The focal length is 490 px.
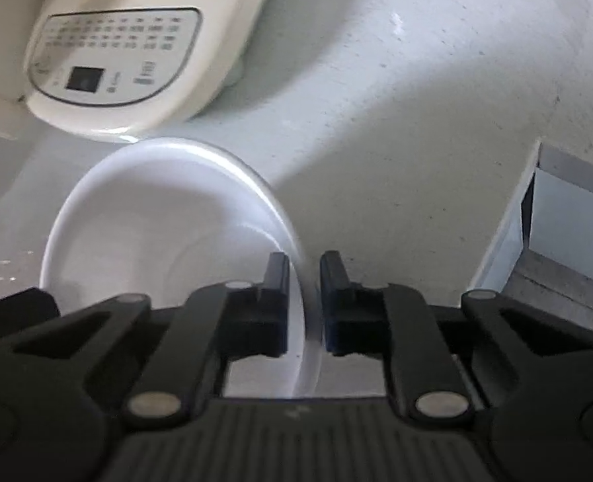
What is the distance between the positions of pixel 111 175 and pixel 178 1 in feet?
0.33

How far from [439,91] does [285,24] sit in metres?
0.09

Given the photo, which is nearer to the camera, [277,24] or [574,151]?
[574,151]

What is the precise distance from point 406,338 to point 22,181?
0.31 m

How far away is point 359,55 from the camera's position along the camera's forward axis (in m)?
0.20

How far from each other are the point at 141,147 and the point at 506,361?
12.6cm

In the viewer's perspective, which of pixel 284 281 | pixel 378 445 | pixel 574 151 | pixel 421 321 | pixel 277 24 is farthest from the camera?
pixel 277 24

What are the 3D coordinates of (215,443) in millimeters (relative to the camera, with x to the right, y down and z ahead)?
(-10, 25, 55)

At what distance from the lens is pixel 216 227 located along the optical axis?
7.11 inches

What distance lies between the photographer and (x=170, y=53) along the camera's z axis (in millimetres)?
203

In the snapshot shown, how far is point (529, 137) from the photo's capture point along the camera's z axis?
0.551 feet

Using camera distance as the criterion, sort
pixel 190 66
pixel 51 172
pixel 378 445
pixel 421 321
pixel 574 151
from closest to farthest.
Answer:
pixel 378 445
pixel 421 321
pixel 574 151
pixel 190 66
pixel 51 172

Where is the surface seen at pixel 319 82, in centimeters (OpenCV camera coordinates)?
(1.0, -7.0, 21.0)

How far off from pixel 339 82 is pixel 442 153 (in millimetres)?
57

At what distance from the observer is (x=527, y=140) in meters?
0.17

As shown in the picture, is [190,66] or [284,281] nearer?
[284,281]

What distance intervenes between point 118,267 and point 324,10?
14.8 cm

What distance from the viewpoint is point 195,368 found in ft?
0.23

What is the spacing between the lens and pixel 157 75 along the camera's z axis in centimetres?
20.5

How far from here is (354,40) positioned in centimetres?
20.4

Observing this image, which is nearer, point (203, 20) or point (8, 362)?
point (8, 362)

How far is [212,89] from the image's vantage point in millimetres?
203

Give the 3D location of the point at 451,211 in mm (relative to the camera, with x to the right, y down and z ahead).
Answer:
(59, -10, 179)
